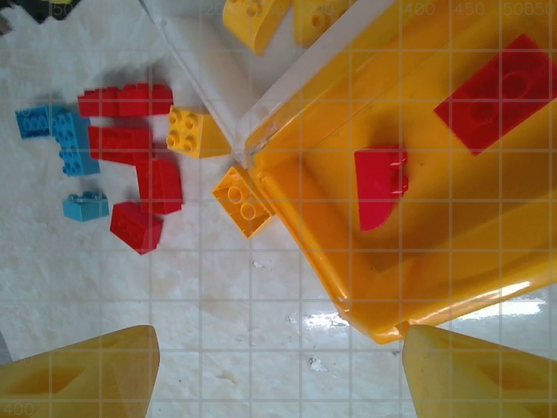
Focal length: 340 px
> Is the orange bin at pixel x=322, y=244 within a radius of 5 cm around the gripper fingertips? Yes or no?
no
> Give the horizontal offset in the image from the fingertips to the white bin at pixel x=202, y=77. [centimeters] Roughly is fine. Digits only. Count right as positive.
-5
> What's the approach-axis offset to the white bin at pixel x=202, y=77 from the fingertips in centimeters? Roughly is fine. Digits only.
17
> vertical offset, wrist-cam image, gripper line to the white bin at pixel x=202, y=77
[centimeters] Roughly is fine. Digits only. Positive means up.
6
